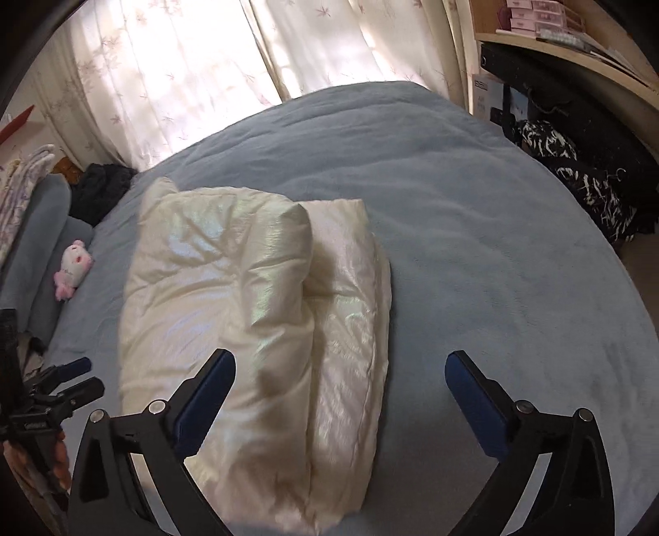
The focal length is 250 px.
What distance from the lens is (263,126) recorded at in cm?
61.2

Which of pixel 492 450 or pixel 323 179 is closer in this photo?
pixel 492 450

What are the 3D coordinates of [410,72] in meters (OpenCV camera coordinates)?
(0.360, -1.002, 0.916)

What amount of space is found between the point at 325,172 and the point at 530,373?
39.8 centimetres

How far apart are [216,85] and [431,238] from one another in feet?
4.240

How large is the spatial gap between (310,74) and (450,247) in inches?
46.66

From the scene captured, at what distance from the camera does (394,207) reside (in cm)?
31.4

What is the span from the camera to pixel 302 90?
100.2 cm

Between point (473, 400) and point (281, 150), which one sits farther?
point (281, 150)

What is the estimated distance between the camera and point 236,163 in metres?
0.500

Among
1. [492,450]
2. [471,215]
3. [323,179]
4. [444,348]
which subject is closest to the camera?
[492,450]

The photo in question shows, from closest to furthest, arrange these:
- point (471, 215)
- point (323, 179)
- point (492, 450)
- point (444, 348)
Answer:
point (492, 450) → point (444, 348) → point (471, 215) → point (323, 179)

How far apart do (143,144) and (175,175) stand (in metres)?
0.941

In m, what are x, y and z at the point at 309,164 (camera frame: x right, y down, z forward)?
(-0.051, -0.202, 0.430)

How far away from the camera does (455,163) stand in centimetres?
34.4

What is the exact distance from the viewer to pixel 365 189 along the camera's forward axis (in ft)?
1.147

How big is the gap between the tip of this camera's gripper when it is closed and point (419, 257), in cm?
16.9

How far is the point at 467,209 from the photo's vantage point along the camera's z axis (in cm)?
28.3

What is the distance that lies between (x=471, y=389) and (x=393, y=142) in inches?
17.76

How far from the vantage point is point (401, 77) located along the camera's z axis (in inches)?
37.22

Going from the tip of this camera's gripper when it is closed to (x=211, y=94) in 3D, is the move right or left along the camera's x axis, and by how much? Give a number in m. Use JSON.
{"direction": "left", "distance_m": 0.627}

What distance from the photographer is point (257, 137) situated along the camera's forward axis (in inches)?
22.28

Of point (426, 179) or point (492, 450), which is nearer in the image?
point (492, 450)

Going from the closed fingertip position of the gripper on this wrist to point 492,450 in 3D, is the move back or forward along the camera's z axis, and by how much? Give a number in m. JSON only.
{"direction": "back", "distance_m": 0.069}

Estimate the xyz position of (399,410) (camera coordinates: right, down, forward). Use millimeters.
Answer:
(48, 104, 176)

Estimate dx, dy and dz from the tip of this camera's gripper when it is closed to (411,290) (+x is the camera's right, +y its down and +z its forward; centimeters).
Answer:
(7.1, -2.3, 11.2)

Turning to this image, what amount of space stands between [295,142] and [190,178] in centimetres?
27.4
